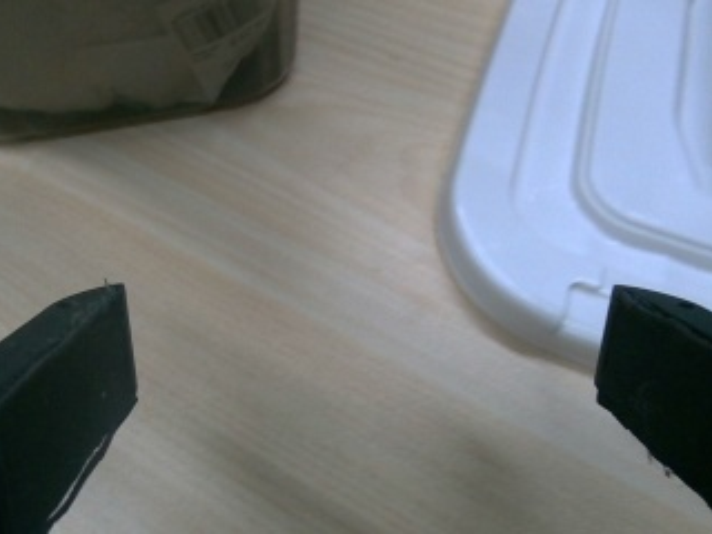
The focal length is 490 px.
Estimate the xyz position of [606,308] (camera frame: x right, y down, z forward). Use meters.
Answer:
(0.064, 0.011, 0.129)

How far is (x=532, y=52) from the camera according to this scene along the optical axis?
0.179m

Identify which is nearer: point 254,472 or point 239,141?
point 254,472

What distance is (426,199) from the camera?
0.514 ft

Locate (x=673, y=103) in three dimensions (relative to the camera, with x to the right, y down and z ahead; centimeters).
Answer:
(11.1, -5.8, 17.8)

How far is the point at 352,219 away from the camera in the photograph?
0.152 m

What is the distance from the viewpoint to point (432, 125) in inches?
6.78

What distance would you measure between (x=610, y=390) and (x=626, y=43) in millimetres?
161

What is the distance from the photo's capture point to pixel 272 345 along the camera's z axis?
0.429 ft

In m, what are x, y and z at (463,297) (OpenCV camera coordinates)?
(0.031, 0.009, 0.141)

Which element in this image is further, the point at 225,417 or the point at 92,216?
the point at 92,216

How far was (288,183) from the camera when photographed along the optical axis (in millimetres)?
157

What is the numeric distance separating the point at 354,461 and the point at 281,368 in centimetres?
3.0

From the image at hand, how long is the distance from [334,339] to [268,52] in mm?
97

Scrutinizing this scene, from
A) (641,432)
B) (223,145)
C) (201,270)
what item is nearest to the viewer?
(641,432)

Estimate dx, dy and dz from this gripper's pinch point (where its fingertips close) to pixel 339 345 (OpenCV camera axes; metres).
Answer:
(-0.005, 0.015, 0.019)

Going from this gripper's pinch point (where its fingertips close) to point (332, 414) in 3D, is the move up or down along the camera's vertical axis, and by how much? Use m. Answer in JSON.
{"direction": "down", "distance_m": 0.031}

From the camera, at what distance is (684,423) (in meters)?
0.073

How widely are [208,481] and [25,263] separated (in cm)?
8.6

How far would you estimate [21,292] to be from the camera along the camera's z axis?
0.134m

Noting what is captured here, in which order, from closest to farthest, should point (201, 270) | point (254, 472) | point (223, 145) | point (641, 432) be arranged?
point (641, 432), point (254, 472), point (201, 270), point (223, 145)

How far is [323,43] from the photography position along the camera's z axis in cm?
19.1

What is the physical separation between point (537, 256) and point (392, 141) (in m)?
0.064

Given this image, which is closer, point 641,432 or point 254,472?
point 641,432

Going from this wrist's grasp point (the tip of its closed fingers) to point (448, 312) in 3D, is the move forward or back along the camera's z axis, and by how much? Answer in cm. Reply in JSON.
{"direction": "forward", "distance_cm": 2.6}

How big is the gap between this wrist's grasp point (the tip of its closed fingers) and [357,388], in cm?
2.9
